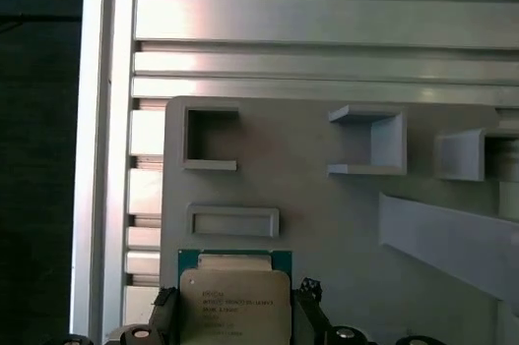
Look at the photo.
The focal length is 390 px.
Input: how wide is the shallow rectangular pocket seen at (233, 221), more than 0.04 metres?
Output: No
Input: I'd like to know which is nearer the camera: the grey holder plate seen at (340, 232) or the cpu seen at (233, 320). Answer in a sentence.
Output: Out of the grey holder plate seen at (340, 232) and the cpu seen at (233, 320), closest to the camera is the cpu.
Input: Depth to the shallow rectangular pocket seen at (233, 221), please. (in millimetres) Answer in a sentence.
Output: The distance from the camera to the shallow rectangular pocket seen at (233, 221) is 244 millimetres.
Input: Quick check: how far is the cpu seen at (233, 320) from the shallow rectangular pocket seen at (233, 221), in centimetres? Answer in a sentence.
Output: In the real scene, the cpu seen at (233, 320) and the shallow rectangular pocket seen at (233, 221) are separated by 9.6 centimetres, point to point.
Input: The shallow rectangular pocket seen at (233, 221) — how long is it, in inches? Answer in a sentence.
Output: At its longest, the shallow rectangular pocket seen at (233, 221) measures roughly 2.2 inches.
